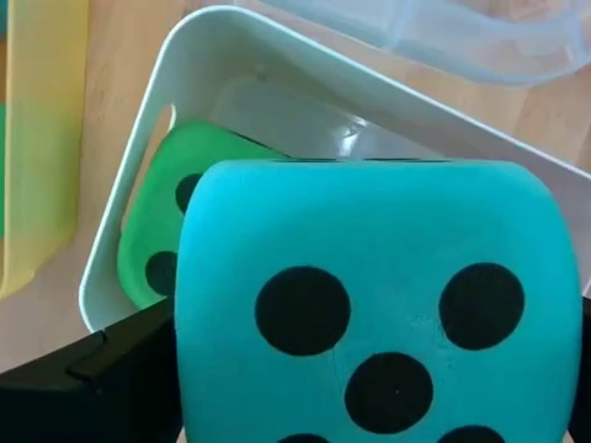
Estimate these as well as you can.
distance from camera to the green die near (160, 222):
15.2 cm
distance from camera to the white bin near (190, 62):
16.1 cm
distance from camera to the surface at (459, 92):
22.3 cm
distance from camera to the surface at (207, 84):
19.4 cm
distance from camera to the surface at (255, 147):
15.2 cm
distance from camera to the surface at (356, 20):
8.0 cm
